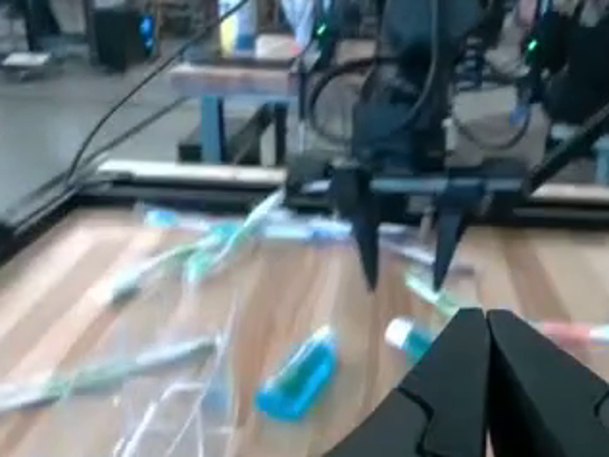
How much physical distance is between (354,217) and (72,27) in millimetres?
5060

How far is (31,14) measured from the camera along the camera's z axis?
501.4 centimetres

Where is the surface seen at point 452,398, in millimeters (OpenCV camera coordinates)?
(17, 20, 70)

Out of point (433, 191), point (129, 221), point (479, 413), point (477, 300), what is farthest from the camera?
point (129, 221)

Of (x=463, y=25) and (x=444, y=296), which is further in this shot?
(x=444, y=296)

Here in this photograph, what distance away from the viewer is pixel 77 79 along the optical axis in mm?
5287

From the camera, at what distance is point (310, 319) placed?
571mm

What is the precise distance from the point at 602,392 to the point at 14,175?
3.67 metres

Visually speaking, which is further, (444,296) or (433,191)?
(444,296)

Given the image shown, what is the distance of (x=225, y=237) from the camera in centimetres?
73.4

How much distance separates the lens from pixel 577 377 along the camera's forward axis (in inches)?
2.85

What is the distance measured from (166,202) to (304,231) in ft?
0.66

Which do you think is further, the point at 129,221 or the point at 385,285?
the point at 129,221

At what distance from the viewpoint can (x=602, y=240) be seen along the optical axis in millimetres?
738

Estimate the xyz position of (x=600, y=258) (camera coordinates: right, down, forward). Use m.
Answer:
(0.352, 0.035, 0.693)

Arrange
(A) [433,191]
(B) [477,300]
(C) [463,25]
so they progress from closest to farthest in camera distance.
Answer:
(C) [463,25]
(A) [433,191]
(B) [477,300]

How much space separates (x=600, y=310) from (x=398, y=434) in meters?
0.59

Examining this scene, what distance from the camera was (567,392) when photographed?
68mm

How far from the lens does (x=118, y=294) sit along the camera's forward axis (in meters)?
0.62

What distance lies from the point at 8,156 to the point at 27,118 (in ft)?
2.48

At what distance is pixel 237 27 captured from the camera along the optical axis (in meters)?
2.15

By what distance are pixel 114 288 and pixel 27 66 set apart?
5.51 metres

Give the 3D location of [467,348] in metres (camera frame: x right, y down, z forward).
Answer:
(0.023, 0.017, 0.085)
